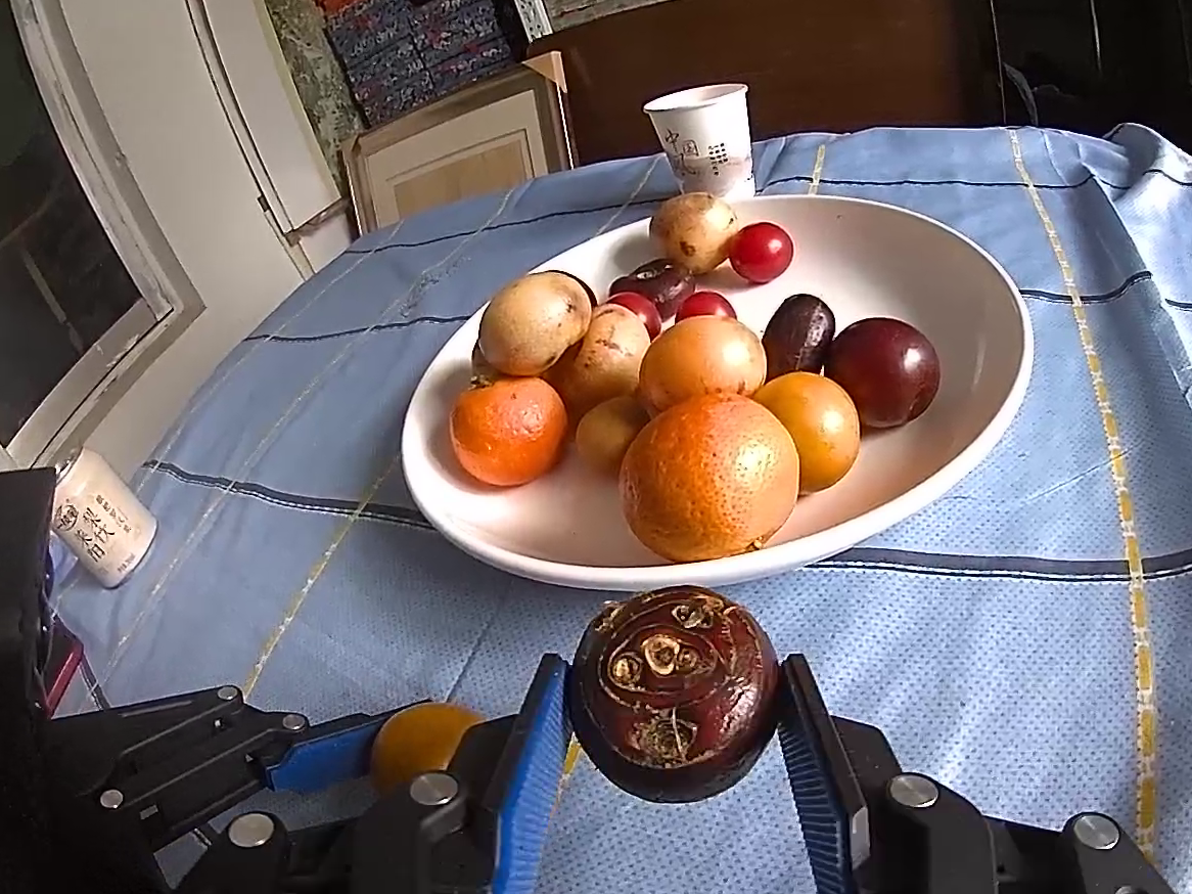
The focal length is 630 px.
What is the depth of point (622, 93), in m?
1.082
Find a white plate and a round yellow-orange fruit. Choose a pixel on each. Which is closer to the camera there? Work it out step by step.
White plate: pixel (868, 260), depth ≈ 28.3 cm
Round yellow-orange fruit: pixel (709, 477), depth ≈ 14.9 cm
Comparison: 14.9 < 28.3
Answer: round yellow-orange fruit
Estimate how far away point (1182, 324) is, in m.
0.221
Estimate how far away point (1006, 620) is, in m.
0.163
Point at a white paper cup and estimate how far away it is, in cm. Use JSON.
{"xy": [703, 131], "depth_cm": 36.5}
